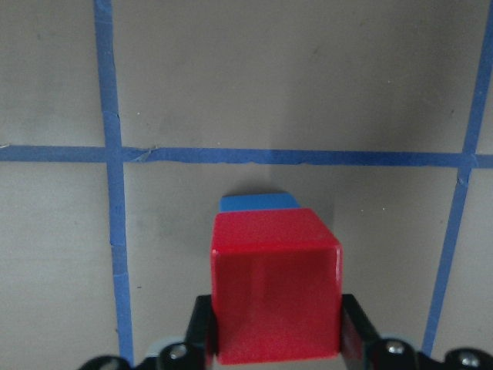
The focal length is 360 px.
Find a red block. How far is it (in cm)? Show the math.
Location: (276, 258)
Endpoints: (213, 288), (340, 282)
Apparent size = sqrt((340 - 213)**2 + (288 - 282)**2) = 127 px
Physical size ~ 4.7 cm
Distance = focal length * physical size / apparent size = 360 * 4.7 / 127 = 13.3 cm
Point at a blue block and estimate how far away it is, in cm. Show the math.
Location: (278, 200)
Endpoints: (219, 204), (295, 200)
Apparent size = sqrt((295 - 219)**2 + (204 - 200)**2) = 76 px
Physical size ~ 4.9 cm
Distance = focal length * physical size / apparent size = 360 * 4.9 / 76 = 23.2 cm
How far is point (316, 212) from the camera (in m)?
0.247
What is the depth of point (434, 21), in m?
0.220
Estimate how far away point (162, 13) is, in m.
0.204
